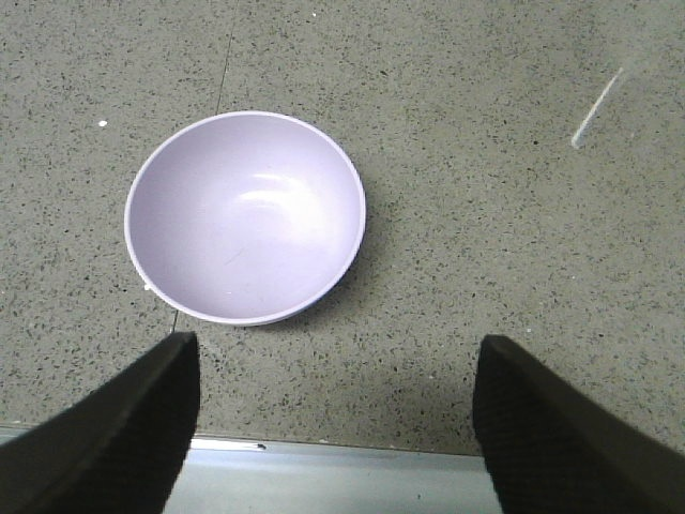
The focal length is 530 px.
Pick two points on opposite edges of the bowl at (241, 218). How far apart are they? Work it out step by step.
Actual size ≈ 13.4 cm
Endpoints: (124, 218), (364, 218)
Size in pixels = 364 − 124 = 240 px
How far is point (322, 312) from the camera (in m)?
0.334
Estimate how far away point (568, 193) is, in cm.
37.6
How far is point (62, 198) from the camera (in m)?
0.367
